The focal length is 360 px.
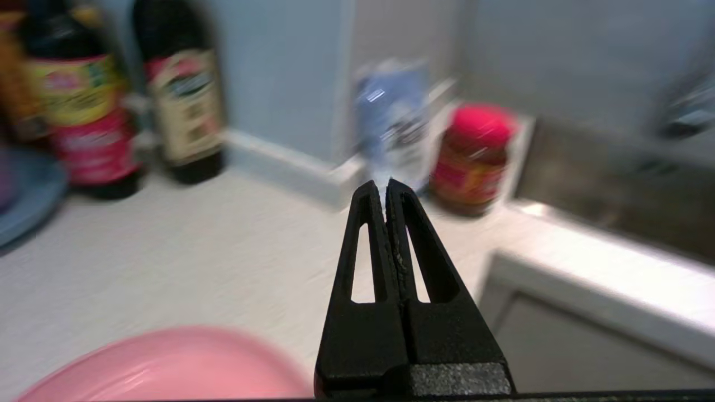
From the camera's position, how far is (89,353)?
251 mm

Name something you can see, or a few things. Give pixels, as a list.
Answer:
- pink plate (162, 368)
- red-lidded jar (475, 156)
- blue-white packet (391, 123)

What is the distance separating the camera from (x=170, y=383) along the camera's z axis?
249mm
